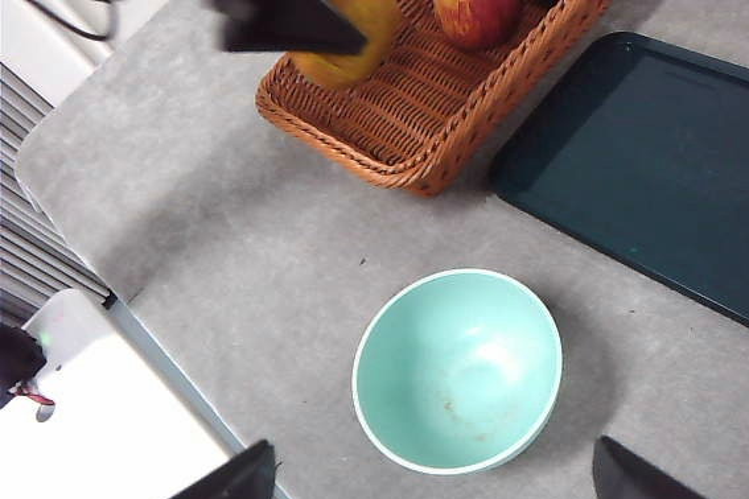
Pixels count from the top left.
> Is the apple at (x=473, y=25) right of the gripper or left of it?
right
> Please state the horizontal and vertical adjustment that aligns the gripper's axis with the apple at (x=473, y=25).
0.030 m right, then 0.112 m up
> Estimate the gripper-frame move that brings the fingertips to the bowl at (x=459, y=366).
0.016 m right, then 0.098 m down, then 0.242 m forward
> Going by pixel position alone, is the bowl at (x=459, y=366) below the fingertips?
no
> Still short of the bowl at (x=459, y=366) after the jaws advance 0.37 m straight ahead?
no
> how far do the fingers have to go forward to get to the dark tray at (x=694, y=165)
0.292 m
